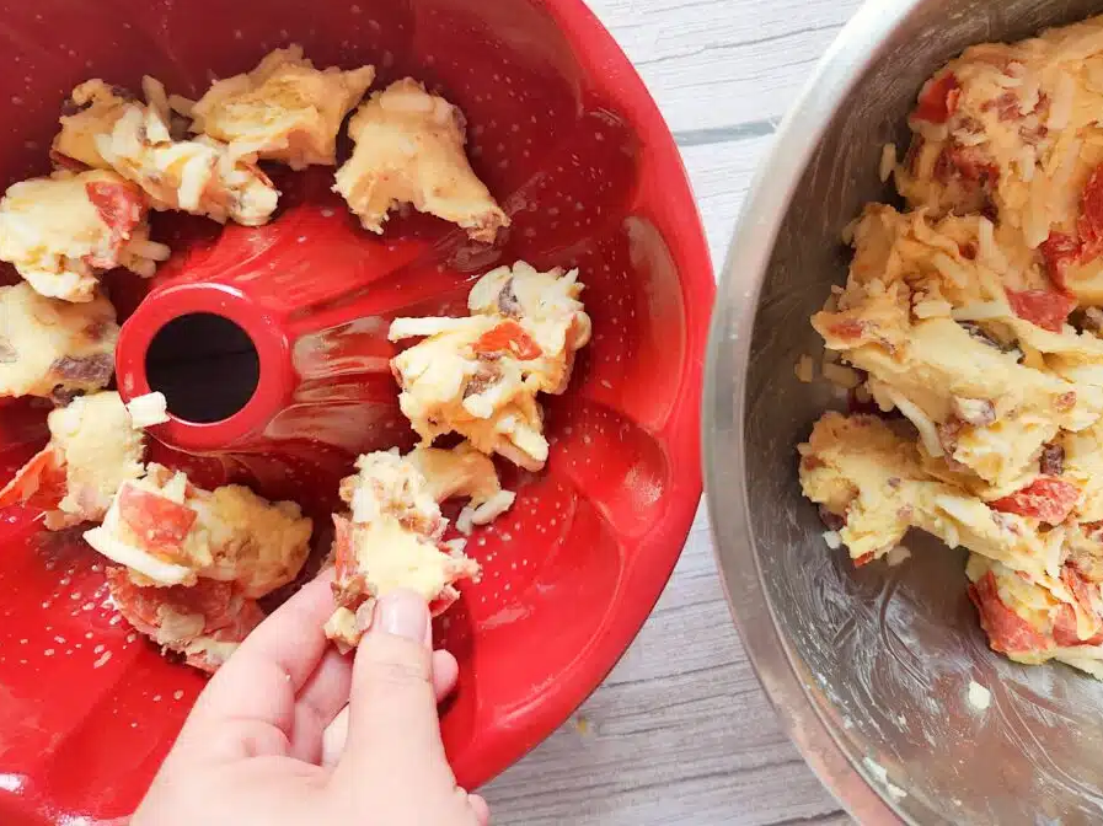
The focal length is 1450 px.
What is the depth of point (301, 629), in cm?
33.7
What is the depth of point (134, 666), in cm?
35.1
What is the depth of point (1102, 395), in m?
0.333
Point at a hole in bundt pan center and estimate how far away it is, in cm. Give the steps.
Location: (203, 366)
Endpoints: (155, 337), (251, 398)
Size in pixels = sqrt((251 - 155)**2 + (398 - 337)**2) = 114 px
Real size ~ 2.9 cm
Depth = focal length * real size / size in pixels = 1450 * 2.9 / 114 = 36.9 cm
